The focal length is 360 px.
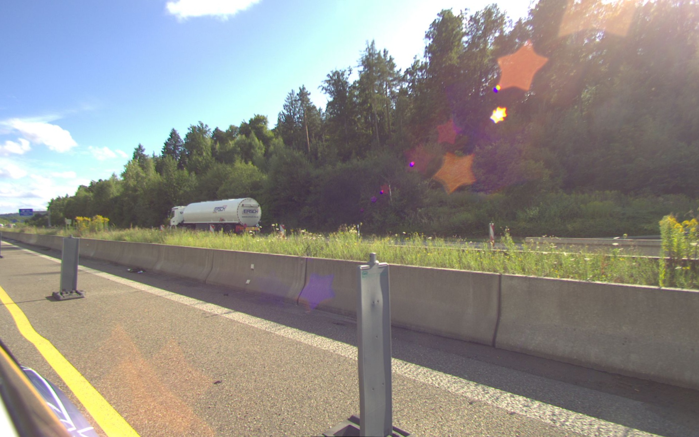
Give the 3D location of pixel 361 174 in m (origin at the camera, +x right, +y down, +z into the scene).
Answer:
(1.76, -4.11, 36.33)

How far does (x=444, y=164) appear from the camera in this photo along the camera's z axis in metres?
46.2

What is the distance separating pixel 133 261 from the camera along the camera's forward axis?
12.6m

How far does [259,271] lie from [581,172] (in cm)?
3954

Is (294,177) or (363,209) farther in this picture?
(294,177)

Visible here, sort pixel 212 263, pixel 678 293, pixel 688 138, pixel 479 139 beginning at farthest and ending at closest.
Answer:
pixel 479 139 → pixel 688 138 → pixel 212 263 → pixel 678 293

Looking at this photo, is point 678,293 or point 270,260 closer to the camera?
point 678,293

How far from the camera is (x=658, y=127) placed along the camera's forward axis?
31461 millimetres

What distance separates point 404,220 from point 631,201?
16.6 meters

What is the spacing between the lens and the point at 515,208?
3029 centimetres

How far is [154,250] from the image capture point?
1167 cm

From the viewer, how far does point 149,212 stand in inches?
2702

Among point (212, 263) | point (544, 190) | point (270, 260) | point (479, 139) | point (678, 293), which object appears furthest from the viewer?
point (479, 139)

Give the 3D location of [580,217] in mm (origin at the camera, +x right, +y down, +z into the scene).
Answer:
(15556, 2, 23950)

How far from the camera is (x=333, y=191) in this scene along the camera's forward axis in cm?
3832

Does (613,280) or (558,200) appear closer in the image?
(613,280)

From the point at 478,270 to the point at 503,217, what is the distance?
25.2 metres

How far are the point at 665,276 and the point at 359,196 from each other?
33.0 m

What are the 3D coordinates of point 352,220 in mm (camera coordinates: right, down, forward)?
(784, 335, 35207)

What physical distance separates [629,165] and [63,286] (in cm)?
3675

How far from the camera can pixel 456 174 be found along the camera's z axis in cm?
3810

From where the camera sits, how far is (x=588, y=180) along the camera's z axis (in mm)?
36632

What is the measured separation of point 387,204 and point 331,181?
8444 millimetres
